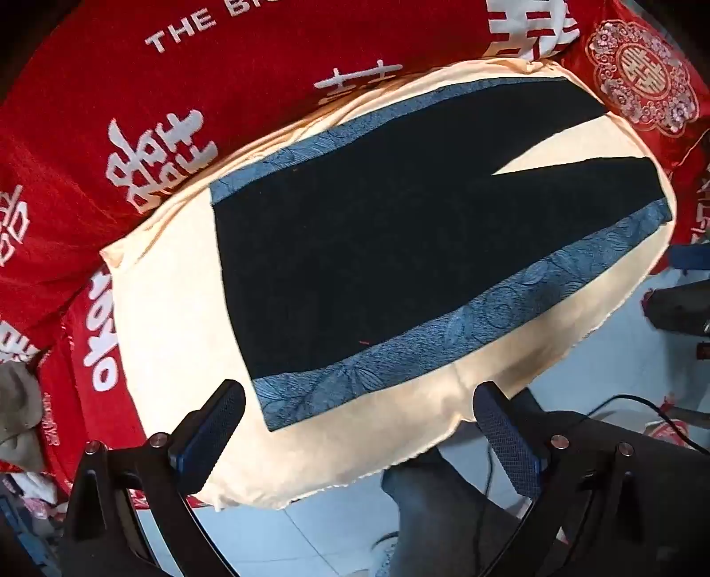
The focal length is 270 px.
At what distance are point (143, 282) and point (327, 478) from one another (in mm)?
437

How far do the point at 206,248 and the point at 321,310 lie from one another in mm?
216

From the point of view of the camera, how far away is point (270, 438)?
12.71 inches

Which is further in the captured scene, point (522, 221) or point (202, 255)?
point (202, 255)

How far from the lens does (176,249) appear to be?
1.195 ft

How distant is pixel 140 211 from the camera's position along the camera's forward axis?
34.5 centimetres

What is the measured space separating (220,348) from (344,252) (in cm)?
21.7

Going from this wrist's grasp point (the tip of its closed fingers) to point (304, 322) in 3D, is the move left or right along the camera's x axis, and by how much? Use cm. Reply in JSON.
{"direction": "left", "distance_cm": 5.6}

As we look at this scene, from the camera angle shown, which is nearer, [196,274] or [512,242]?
[512,242]

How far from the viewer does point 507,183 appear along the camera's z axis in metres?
0.27

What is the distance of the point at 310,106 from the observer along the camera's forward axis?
0.34 metres

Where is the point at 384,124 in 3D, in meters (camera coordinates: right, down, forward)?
(0.040, -0.254, 0.335)

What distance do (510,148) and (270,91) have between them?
35.5cm

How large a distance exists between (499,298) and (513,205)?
0.11 metres

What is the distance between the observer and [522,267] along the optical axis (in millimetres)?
263

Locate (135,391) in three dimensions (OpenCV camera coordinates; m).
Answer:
(-0.396, 0.163, 0.348)

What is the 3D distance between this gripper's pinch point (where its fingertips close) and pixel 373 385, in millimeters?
144

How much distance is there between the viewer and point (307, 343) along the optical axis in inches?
11.16

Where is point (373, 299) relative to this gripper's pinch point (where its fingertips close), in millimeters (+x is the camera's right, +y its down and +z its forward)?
(17, -35, 143)

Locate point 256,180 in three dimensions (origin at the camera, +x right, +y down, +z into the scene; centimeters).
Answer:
(-14.2, -16.9, 34.2)

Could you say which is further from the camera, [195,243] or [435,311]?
[195,243]

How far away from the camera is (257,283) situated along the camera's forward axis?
0.31 meters

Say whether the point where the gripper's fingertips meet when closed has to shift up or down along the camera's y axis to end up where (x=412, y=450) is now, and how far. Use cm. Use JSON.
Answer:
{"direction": "down", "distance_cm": 16.2}

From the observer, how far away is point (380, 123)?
1.107 feet

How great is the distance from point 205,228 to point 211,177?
0.08 metres
